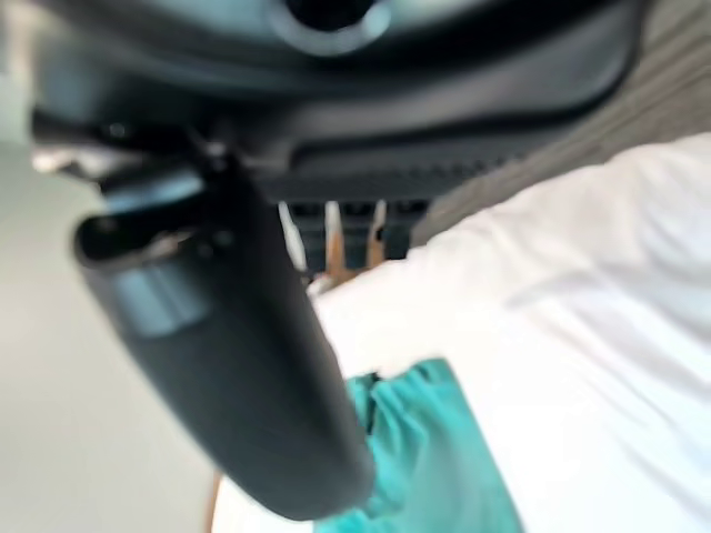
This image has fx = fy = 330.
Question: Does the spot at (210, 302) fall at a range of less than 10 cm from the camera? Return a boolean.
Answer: True

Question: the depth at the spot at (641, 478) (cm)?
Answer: Around 18.9 cm.

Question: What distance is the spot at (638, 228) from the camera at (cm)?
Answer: Estimated at 24.0 cm.

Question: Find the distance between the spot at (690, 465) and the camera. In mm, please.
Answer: I'd estimate 177 mm.

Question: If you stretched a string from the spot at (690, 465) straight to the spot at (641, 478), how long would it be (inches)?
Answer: It comes to 1.0 in.

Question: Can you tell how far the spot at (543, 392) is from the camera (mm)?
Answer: 252 mm.

